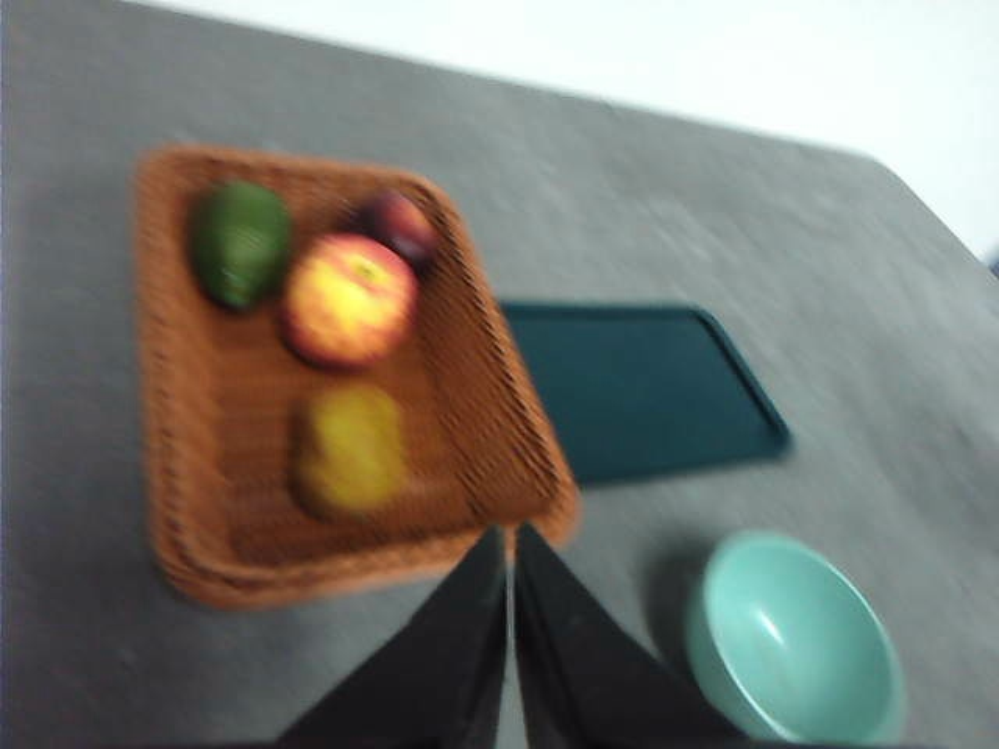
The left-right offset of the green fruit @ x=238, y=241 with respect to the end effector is 6.0 inches left.
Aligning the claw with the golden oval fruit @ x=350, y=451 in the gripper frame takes 3.1 inches left and 3.2 inches down.
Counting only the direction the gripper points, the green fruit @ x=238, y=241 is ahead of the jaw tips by 11.3 inches.
